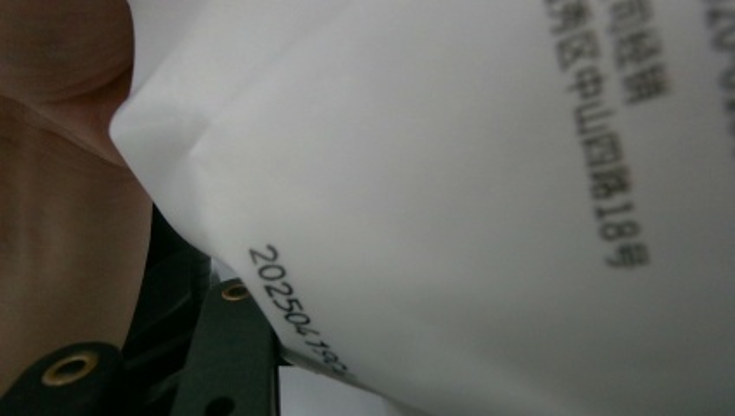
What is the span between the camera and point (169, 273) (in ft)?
1.059

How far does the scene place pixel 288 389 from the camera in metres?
0.212

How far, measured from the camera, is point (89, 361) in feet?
0.217

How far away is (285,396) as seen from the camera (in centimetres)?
21.2

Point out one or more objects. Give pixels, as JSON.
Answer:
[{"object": "printed white film", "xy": [449, 200]}]

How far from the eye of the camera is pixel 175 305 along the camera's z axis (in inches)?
11.58

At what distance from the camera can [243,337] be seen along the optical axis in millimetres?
75

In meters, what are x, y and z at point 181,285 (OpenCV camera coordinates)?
(-0.153, 0.064, 0.309)

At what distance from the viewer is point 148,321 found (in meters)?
0.288

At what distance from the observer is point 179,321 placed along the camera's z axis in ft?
0.964
